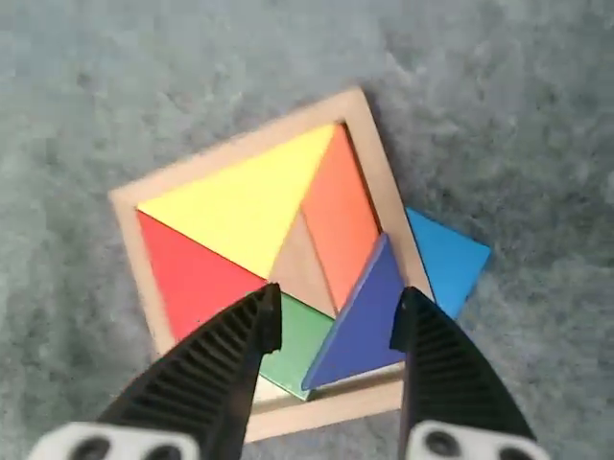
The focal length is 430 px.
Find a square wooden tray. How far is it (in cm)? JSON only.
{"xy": [369, 393], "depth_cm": 17.7}
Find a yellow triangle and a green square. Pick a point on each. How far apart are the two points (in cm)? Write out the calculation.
Yellow triangle: at (237, 211), depth: about 19.2 cm
Green square: at (305, 326), depth: about 18.6 cm
Difference across the image: about 5.8 cm
Depth difference = 19.2 - 18.6 = 0.6 cm
Distance = sqrt(difference across the image^2 + depth difference^2) = sqrt(5.8^2 + 0.6^2) = 5.8 cm
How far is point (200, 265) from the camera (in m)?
0.20
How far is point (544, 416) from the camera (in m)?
0.16
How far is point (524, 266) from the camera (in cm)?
16.2
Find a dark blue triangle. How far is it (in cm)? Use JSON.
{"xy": [355, 349], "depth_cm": 18.0}
